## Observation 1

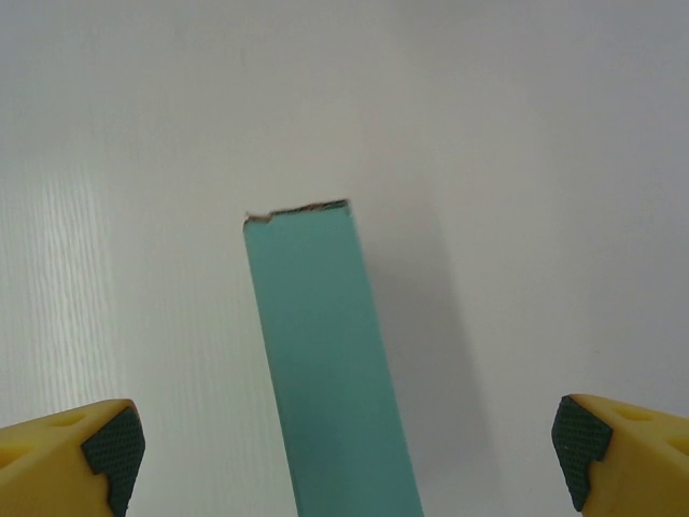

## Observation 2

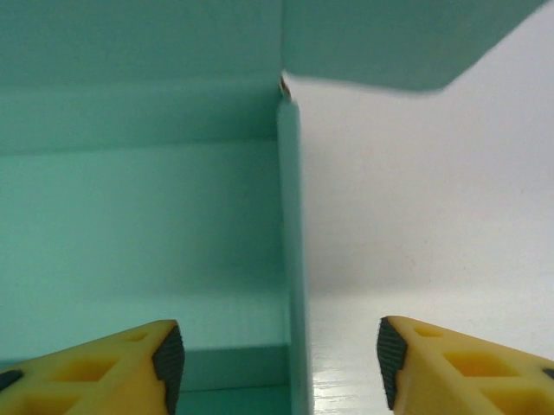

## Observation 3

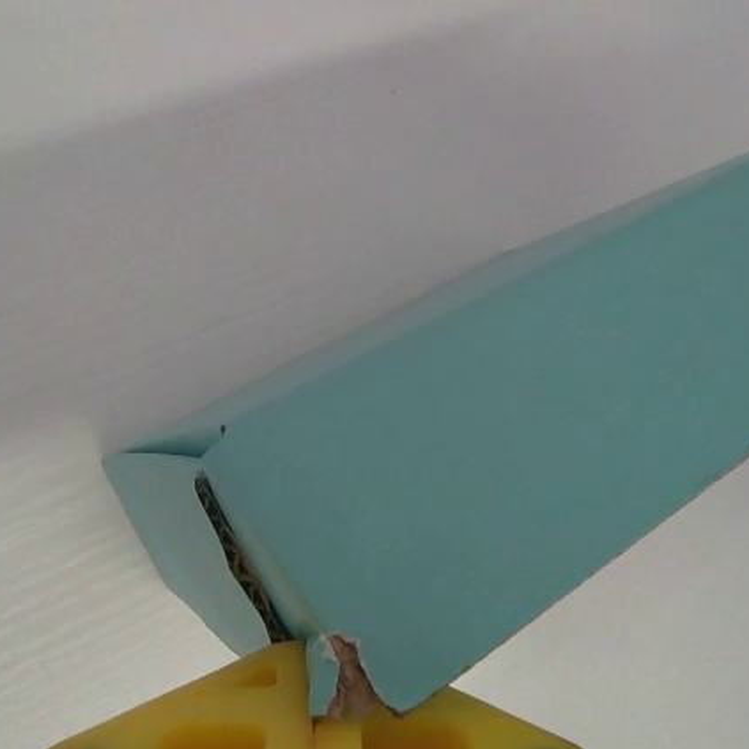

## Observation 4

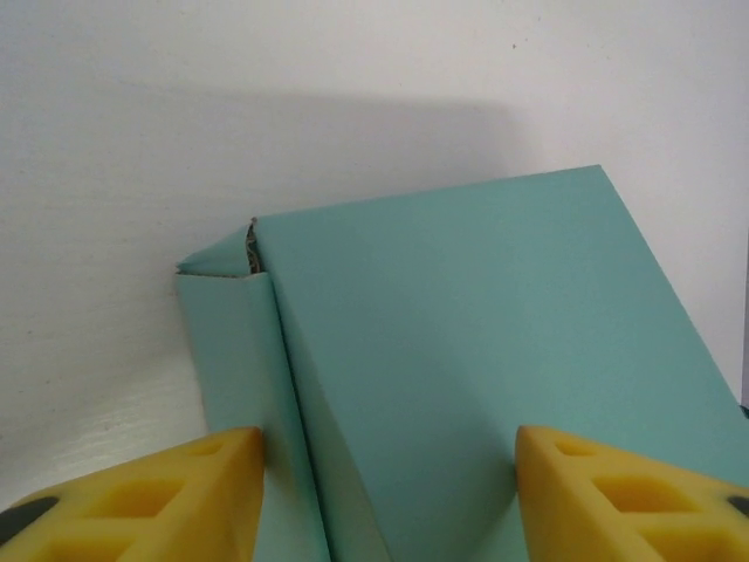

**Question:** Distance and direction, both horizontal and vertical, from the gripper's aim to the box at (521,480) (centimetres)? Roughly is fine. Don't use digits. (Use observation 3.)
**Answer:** Three centimetres right; three centimetres up.

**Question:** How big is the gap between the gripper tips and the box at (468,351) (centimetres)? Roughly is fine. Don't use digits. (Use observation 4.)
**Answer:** Three centimetres.

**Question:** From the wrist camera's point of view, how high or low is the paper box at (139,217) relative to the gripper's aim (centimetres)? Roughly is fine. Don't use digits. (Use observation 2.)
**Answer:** One centimetre up.

